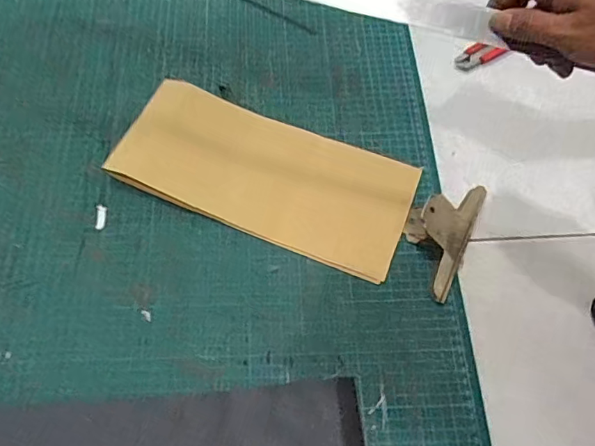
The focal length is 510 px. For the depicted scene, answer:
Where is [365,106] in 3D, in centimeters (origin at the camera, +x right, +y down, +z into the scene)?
(7.9, -13.6, 60.8)

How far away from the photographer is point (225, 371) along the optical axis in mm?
471

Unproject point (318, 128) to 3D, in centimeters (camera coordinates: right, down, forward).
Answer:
(2.4, -11.0, 60.2)

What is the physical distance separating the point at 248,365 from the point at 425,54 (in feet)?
1.394

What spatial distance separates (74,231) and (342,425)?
0.330 m

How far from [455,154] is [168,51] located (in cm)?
36.5

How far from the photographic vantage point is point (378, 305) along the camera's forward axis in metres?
0.509

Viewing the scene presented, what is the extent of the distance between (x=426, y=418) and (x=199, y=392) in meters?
0.205

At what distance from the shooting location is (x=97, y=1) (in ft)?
2.136

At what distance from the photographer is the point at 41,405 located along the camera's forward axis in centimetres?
44.3

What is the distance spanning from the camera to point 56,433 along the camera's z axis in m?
0.434

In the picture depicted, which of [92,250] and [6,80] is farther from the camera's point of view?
[6,80]

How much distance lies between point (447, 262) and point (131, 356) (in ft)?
1.046

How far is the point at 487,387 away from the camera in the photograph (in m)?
0.491

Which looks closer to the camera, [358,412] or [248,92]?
[358,412]

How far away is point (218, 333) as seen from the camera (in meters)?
0.486

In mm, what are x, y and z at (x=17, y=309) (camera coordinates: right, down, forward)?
(-271, 84, 486)

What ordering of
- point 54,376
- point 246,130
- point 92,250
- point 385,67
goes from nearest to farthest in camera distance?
point 54,376
point 92,250
point 246,130
point 385,67

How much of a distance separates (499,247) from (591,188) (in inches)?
5.54

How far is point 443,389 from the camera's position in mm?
475

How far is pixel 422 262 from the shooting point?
52.9 cm

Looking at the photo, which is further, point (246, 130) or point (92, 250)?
point (246, 130)

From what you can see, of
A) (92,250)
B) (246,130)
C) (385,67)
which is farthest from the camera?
(385,67)
